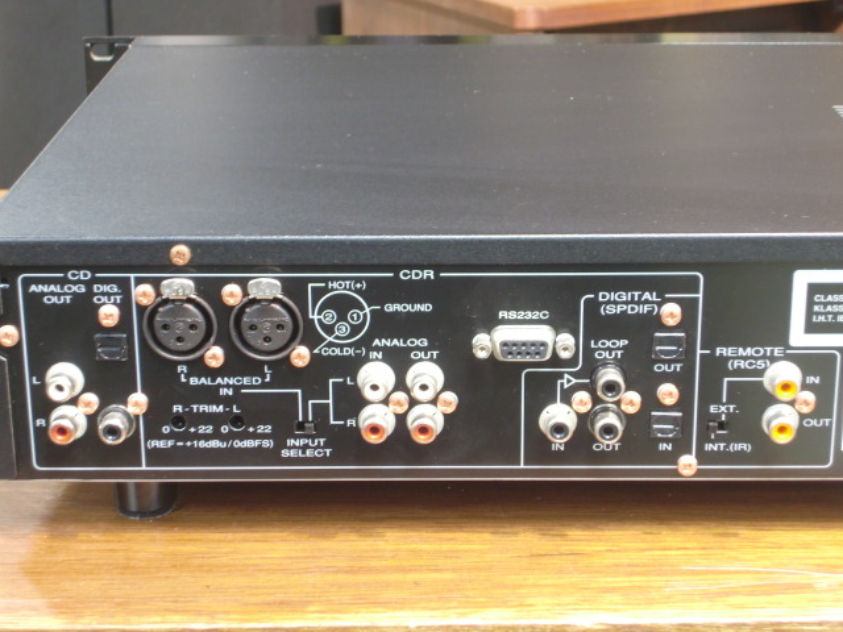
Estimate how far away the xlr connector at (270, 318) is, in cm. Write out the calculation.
Edges: (266, 277), (266, 360)
Physical span ≈ 2.5 cm
Apparent span = 360 - 277 = 83 px
Focal length ≈ 1930 px
Distance from the camera = focal length * physical span / apparent span = 1930 * 2.5 / 83 = 58.1 cm
